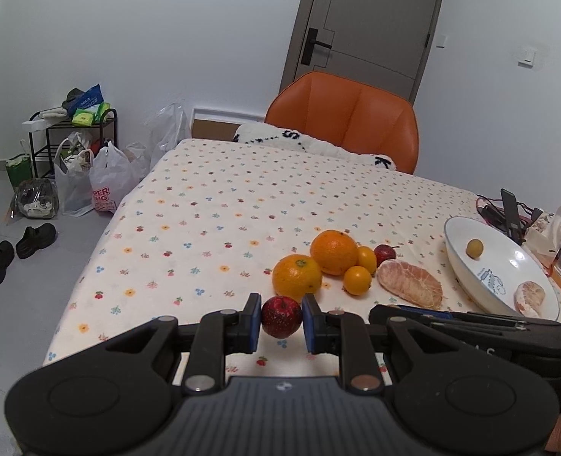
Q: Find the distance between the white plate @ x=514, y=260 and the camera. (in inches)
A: 12.5 inches
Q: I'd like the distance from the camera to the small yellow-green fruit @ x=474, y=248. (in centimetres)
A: 32.1 centimetres
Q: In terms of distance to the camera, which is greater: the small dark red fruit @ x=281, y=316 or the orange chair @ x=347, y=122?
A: The orange chair
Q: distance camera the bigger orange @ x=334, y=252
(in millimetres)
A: 241 millimetres
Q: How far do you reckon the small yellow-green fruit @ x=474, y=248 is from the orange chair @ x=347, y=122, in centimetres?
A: 64.3 centimetres
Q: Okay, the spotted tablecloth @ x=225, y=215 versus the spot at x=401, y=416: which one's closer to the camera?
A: The spot at x=401, y=416
